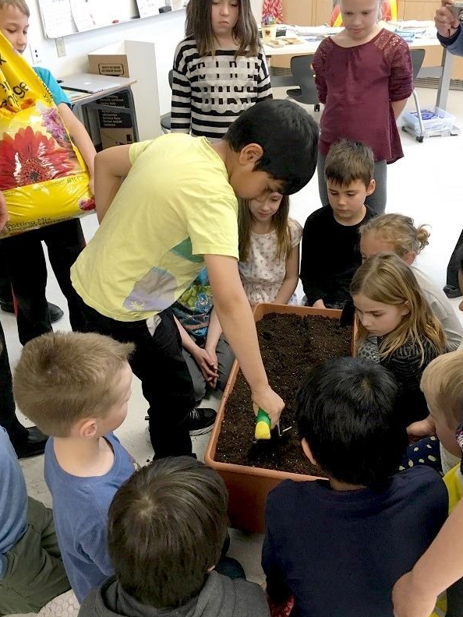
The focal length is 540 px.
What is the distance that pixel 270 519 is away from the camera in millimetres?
1001

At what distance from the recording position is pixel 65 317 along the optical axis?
2619mm

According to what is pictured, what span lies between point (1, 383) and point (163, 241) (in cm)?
79

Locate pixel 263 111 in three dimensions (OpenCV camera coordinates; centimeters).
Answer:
(7, -41, 113)

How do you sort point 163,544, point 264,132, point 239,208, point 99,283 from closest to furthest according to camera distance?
point 163,544 < point 264,132 < point 99,283 < point 239,208

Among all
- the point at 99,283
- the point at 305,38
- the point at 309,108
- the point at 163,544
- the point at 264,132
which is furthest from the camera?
the point at 309,108

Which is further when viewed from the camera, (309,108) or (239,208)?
(309,108)

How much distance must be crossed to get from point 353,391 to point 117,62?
3.90 metres

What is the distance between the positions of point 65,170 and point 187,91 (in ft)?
2.66

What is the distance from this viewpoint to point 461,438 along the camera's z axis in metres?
0.81

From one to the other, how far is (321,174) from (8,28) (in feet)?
4.63

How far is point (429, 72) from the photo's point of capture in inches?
193

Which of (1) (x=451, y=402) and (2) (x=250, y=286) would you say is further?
(2) (x=250, y=286)

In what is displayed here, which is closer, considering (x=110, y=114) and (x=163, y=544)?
(x=163, y=544)

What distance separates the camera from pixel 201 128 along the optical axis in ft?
7.88

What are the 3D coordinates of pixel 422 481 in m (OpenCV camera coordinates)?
(0.34, 0.31, 0.96)

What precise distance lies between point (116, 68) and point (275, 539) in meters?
3.99

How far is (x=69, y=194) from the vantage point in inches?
71.9

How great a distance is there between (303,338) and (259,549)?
30.2 inches

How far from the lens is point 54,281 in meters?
2.95

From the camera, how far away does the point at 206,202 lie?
1130 mm

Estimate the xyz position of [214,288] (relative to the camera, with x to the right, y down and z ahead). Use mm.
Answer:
(-35, -42, 1137)

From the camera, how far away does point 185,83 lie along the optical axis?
2.36 m
